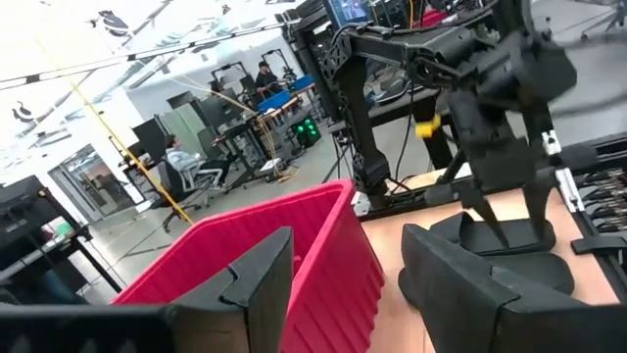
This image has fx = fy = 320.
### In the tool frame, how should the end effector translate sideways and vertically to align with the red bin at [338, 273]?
21 millimeters to the right, 227 millimeters down.

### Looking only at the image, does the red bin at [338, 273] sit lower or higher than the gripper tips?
Lower.

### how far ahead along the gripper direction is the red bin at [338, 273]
289 millimeters.

